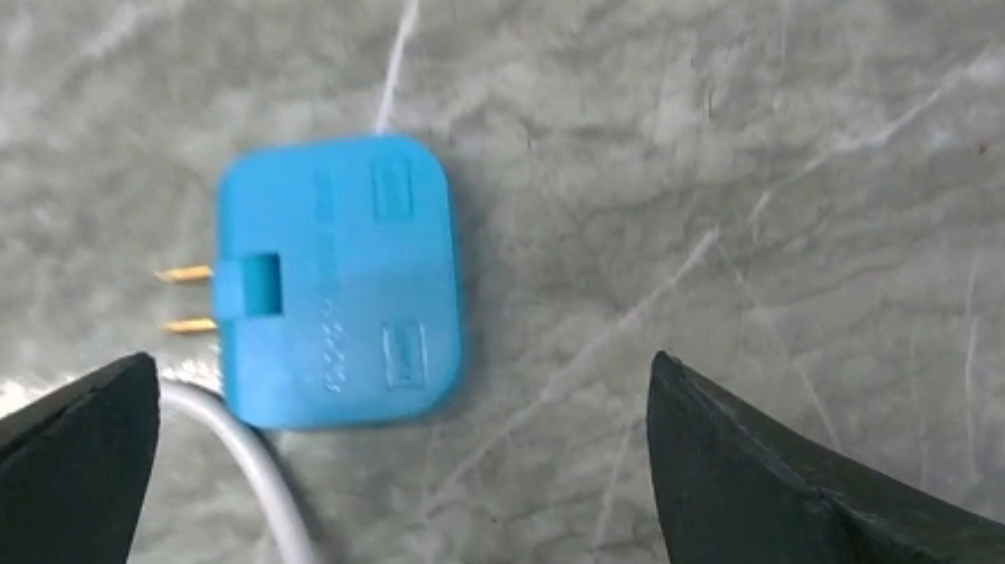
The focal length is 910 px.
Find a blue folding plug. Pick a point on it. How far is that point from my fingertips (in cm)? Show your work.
Where the fingertips would meet: pixel (395, 382), depth ≈ 14.9 cm
Blue folding plug: pixel (336, 292), depth ≈ 20.0 cm
Forward = object depth - fingertip depth = 20.0 - 14.9 = 5.1 cm
Right of the fingertips ≈ -1.5 cm
Down from the fingertips ≈ -1.4 cm
Total distance = √(forward² + right² + down²) = √(5.1² + (-1.5)² + (-1.4)²) = 5.5 cm
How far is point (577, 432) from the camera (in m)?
0.204
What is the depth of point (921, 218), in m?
0.201
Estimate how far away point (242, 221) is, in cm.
20.8
